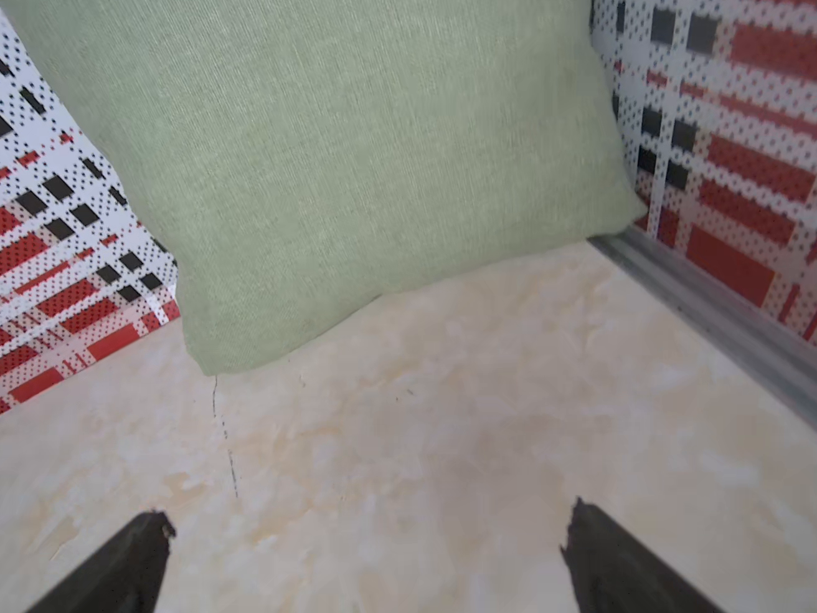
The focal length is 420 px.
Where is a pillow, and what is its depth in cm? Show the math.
Position in the image: (339, 103)
Endpoints: (103, 152), (589, 42)
Apparent size = √((589 - 103)² + (152 - 42)²) = 498 px
Actual size ≈ 35.0 cm
Depth = focal length × actual size / apparent size = 420 × 35.0 / 498 = 29.5 cm
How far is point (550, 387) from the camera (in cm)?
29.9
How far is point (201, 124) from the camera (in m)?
0.274
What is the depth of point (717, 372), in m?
0.267
